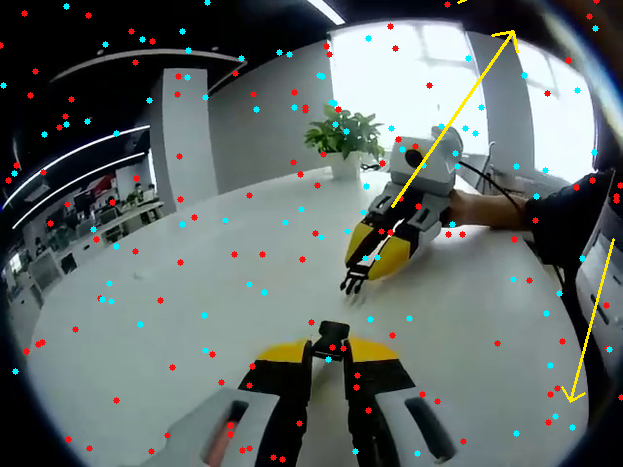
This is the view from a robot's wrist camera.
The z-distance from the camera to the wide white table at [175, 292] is 19.7 centimetres.
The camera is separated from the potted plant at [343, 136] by 86.4 centimetres.
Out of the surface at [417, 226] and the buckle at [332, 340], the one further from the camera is the surface at [417, 226].
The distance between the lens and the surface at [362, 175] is 101.2 centimetres.
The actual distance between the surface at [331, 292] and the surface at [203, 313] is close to 12.9 centimetres.
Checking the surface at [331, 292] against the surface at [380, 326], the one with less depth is the surface at [380, 326].
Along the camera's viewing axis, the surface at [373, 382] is 6.0 centimetres out.
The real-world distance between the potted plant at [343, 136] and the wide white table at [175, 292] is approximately 91.7 centimetres.
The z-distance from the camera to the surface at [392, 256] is 18.2 centimetres.
